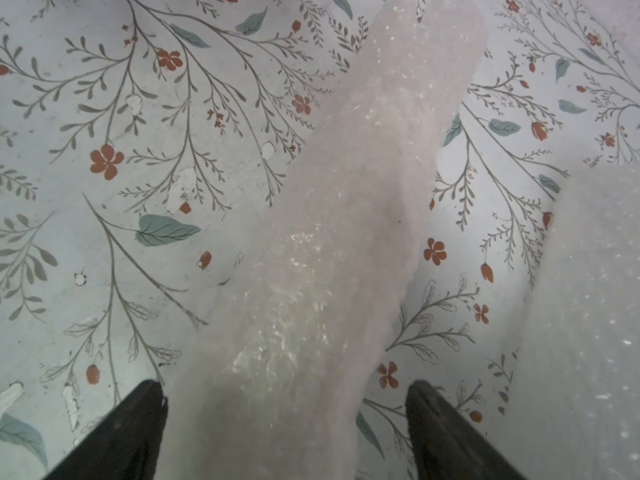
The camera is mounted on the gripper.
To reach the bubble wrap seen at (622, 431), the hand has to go right.
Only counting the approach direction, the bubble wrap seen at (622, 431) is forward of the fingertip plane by 0.7 inches.
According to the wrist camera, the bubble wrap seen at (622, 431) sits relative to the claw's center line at 1.7 inches down.
